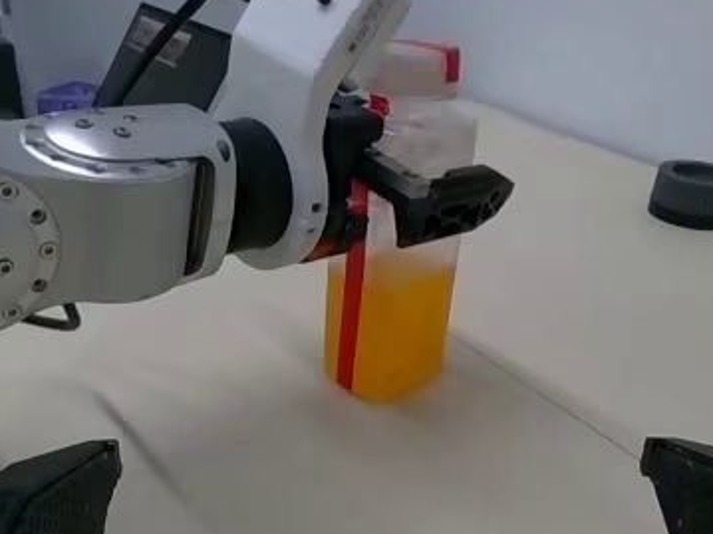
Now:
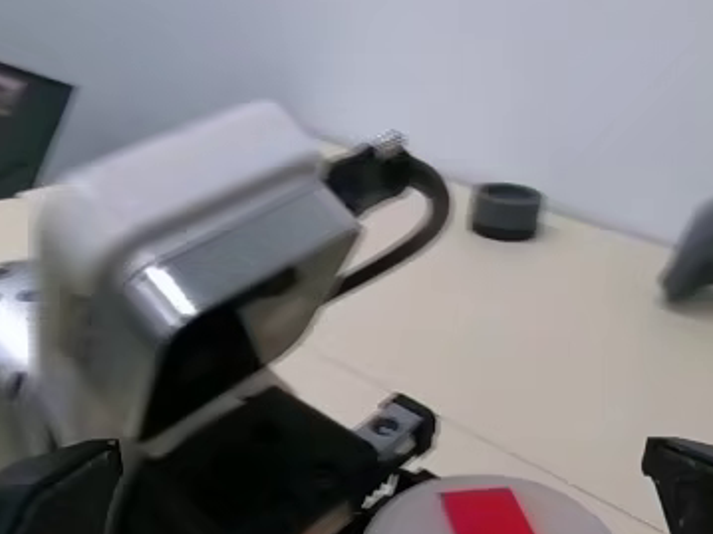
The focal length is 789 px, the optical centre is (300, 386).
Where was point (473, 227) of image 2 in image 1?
[654, 207]
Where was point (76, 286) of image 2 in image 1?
moved
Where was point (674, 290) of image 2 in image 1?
out of view
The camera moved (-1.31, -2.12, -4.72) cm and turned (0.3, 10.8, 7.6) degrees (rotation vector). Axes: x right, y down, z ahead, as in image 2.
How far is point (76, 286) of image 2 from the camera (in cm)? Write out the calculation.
Match in image 1: it moved, so can't triangulate
Depth by eye ≈ 11.7 cm
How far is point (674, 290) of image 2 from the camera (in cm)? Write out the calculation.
Match in image 1: out of view, so can't triangulate
Depth by eye ≈ 58.7 cm
